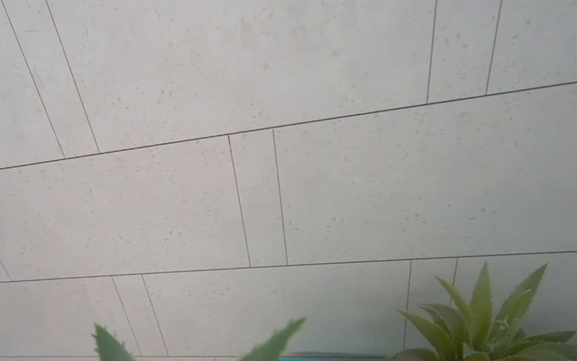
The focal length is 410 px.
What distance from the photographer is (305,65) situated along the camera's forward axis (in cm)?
33.6

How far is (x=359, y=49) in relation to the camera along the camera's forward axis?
332 millimetres

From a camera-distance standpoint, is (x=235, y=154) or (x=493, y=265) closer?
(x=235, y=154)

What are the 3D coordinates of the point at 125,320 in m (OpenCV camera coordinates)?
(-0.193, 0.154, 0.444)

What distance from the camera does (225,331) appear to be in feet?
1.458

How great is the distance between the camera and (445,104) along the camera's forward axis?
1.143 ft

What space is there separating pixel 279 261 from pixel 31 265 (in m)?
0.284

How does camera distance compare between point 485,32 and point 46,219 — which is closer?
point 485,32

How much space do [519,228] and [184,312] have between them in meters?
0.322

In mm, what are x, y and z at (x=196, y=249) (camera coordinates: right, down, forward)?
(-94, 66, 405)

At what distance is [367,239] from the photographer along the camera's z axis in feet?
1.302

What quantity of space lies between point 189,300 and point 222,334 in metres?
0.056

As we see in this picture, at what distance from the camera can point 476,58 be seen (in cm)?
33.5

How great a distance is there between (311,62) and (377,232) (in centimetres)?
15.2

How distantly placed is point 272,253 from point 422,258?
0.445 feet

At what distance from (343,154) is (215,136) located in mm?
107

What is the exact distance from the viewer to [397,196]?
1.245 feet

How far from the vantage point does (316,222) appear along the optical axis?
1.283 feet

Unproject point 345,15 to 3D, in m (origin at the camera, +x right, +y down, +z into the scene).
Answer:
(0.034, -0.100, 0.323)

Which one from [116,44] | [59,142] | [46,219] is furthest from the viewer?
[46,219]

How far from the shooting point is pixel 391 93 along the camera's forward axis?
1.131 feet

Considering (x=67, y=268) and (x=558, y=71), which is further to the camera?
(x=67, y=268)

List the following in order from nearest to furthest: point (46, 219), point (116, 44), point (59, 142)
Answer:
point (116, 44)
point (59, 142)
point (46, 219)
